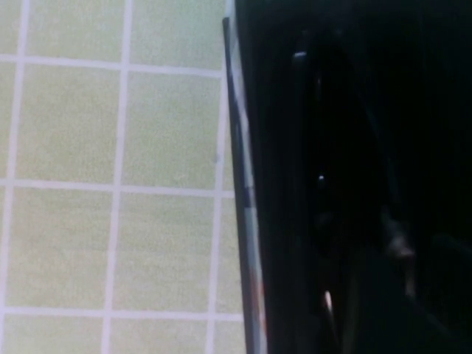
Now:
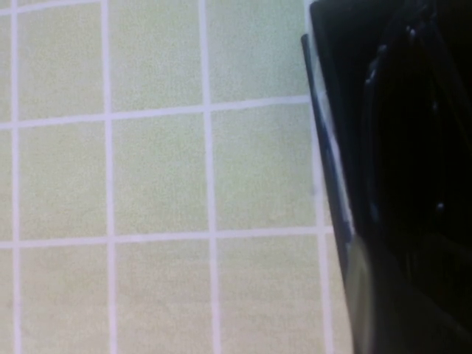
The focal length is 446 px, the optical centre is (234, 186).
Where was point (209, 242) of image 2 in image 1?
[112, 194]
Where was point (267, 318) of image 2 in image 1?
[160, 269]
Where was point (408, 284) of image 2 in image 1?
on the gripper
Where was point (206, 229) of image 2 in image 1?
[111, 182]
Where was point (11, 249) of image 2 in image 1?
out of view
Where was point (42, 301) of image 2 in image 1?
out of view
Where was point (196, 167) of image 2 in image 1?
[107, 122]
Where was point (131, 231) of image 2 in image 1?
[33, 177]
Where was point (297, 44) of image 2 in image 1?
[217, 23]
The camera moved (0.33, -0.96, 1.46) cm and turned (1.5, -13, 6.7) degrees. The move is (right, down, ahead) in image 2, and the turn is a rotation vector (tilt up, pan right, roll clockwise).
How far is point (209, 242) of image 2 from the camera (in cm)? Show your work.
In image 1: (112, 194)
Lens distortion: small
Corrected for the turn = (112, 194) rotated by (-1.5, 13, -6.7) degrees = (218, 213)
Shift in y = 213 - 242 = -29 px
Pixels from centre = 213 - 186 = 27 px
Depth = (focal length * move down - pixels from centre * move ahead) / shift = (446 * (-0.96) - 27 * 1.46) / (-29) = (-428.16 - 39.42) / (-29) = -467.58 / (-29) = 16.1 cm
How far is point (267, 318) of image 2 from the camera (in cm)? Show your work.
In image 1: (160, 269)
Lens distortion: small
Corrected for the turn = (160, 269) rotated by (-1.5, 13, -6.7) degrees = (272, 282)
Shift in y = 282 - 318 = -36 px
Pixels from centre = 282 - 186 = 96 px
Depth = (focal length * move down - pixels from centre * move ahead) / shift = (446 * (-0.96) - 96 * 1.46) / (-36) = (-428.16 - 140.16) / (-36) = -568.32 / (-36) = 15.8 cm
